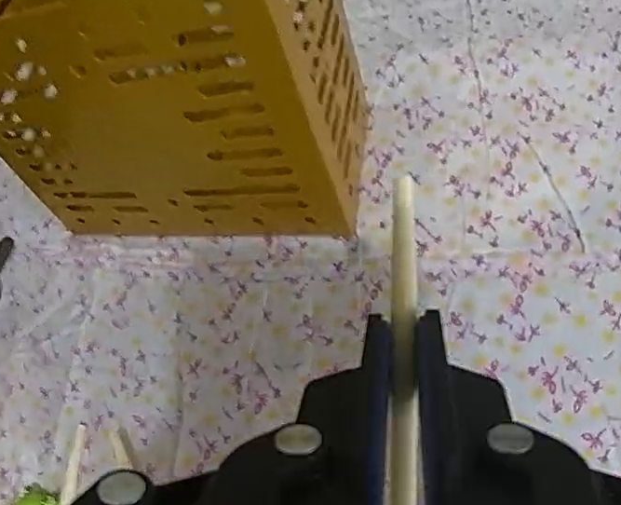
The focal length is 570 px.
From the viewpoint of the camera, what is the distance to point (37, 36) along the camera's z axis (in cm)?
16.1

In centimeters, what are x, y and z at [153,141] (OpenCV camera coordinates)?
(-5.8, -3.9, 20.0)

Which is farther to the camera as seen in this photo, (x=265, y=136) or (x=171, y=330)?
(x=171, y=330)

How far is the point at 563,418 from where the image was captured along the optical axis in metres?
0.174

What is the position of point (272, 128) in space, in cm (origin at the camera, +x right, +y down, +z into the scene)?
(-1.3, -4.1, 18.6)

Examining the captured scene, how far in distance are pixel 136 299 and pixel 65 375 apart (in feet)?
0.160

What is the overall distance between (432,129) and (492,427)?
0.193 m

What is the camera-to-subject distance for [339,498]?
70 millimetres

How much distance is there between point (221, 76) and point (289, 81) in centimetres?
2.1

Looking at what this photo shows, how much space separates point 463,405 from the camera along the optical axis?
0.085m

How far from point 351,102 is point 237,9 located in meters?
0.097

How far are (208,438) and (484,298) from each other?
0.380 ft

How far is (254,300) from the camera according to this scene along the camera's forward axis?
0.232 m

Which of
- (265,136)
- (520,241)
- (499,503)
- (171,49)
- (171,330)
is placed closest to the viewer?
(499,503)

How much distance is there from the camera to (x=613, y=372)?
6.92 inches

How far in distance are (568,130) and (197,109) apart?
156mm

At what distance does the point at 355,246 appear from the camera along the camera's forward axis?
9.14 inches

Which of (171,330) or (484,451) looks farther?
(171,330)

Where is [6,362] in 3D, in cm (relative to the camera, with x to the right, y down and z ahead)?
(-15.0, 5.7, 25.0)

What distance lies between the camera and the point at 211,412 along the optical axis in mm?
212

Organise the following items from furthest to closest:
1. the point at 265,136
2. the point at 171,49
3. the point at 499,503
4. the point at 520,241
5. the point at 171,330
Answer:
the point at 171,330, the point at 520,241, the point at 265,136, the point at 171,49, the point at 499,503

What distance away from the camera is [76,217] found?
26.6 cm

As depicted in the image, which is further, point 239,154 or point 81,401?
point 81,401
